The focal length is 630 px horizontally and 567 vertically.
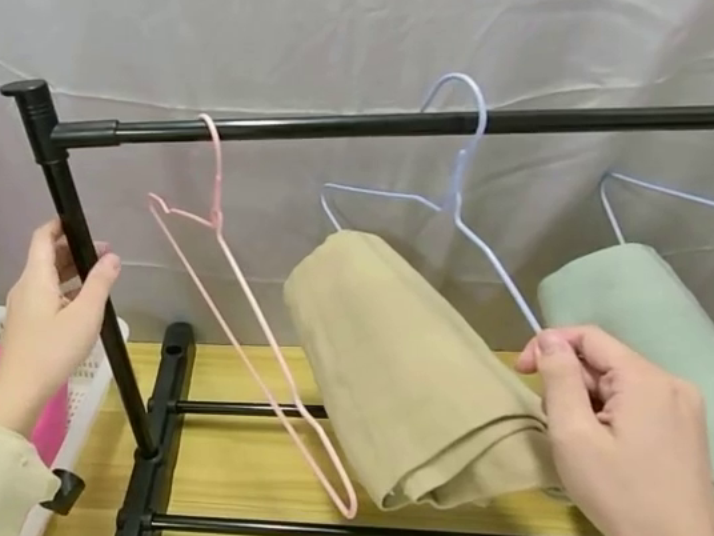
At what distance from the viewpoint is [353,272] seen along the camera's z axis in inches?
22.05

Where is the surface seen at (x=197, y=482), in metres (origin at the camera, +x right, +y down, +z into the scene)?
(-0.166, 0.252, 0.659)

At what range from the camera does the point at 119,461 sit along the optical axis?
0.663 meters

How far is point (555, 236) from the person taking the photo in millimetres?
749

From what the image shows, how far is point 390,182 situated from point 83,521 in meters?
0.491

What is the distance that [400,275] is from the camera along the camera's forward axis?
1.785 ft

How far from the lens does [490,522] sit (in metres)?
0.653

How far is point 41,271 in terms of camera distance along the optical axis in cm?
40.5

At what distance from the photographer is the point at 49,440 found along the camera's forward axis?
2.132ft

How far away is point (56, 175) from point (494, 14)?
1.295 feet

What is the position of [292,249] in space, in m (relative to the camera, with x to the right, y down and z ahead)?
(-0.075, -0.023, 0.749)

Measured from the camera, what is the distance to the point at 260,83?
59.4 cm

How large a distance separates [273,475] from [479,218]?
0.374m

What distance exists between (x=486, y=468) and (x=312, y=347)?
184 millimetres

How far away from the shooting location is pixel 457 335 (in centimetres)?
49.0

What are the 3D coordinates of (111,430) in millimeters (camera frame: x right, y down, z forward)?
(-287, 215, 713)
